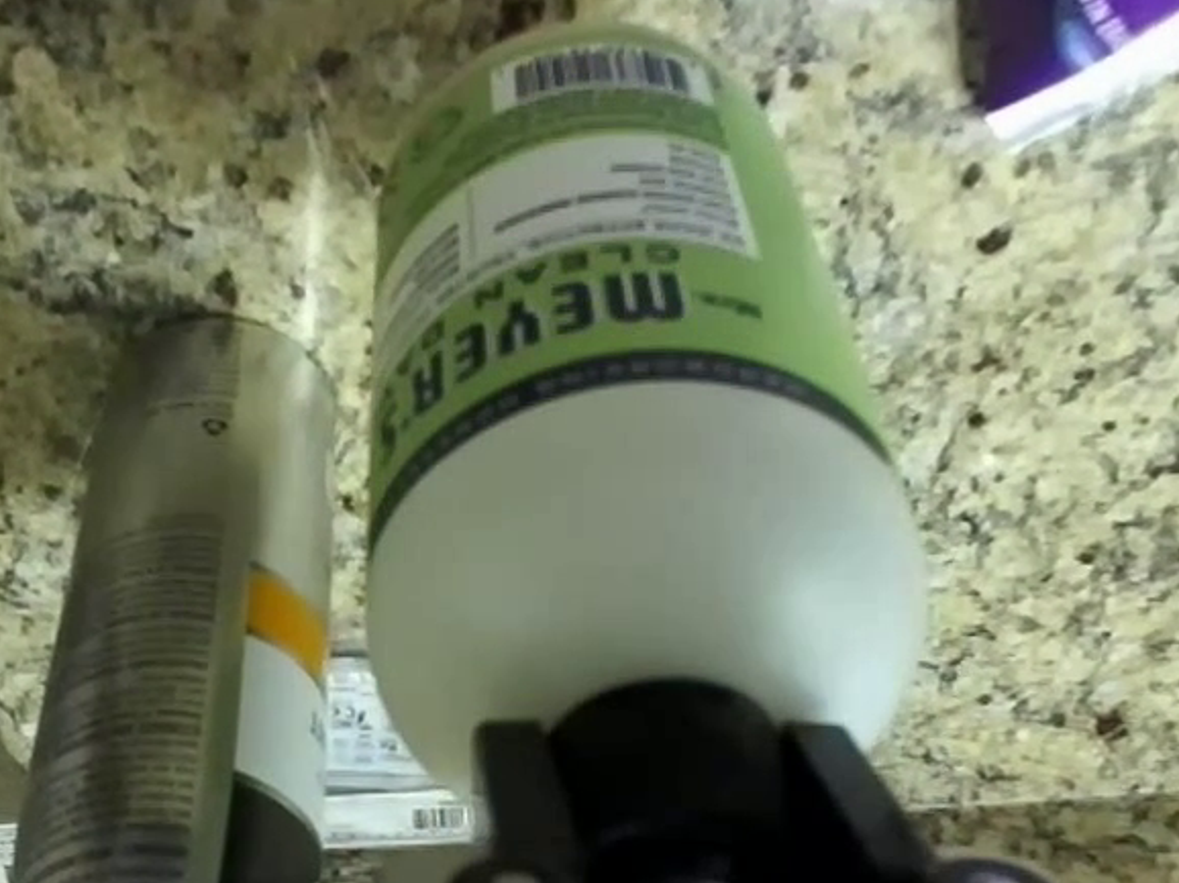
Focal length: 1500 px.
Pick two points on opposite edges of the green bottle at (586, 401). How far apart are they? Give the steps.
Physical span ≈ 6.1 cm
Opposite edges: (371, 426), (862, 370)
Span in the image = √((862 - 371)² + (426 - 370)²) = 494 px
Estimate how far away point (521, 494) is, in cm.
16.5
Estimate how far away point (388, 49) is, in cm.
28.6
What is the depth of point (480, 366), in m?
0.18
